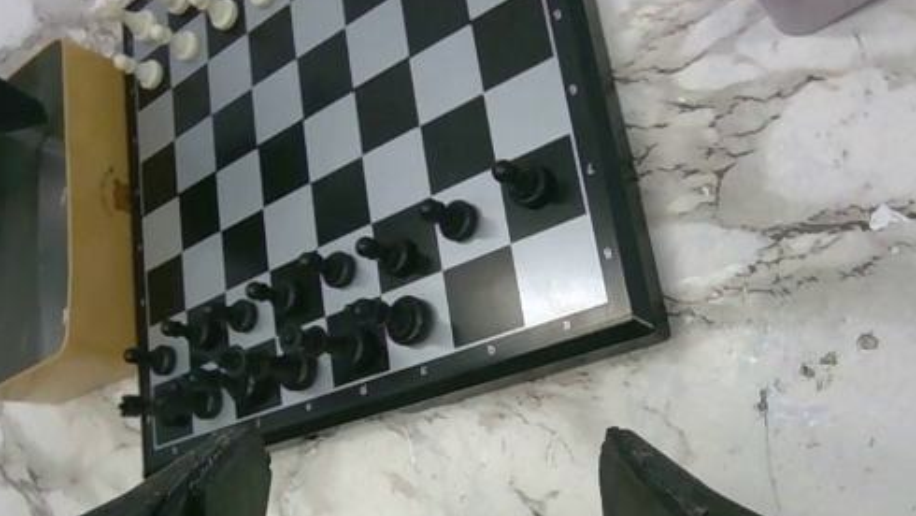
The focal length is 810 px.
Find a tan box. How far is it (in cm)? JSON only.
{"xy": [49, 270], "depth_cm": 44.9}
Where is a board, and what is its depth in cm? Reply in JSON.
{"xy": [417, 64], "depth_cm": 33.6}
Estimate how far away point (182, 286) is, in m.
0.41
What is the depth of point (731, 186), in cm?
26.9
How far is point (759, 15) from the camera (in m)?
0.27
